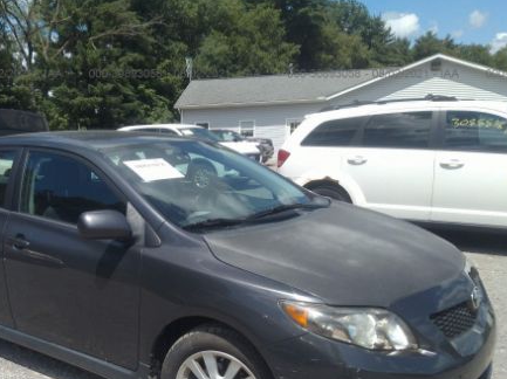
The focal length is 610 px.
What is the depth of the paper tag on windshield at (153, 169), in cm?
381.8
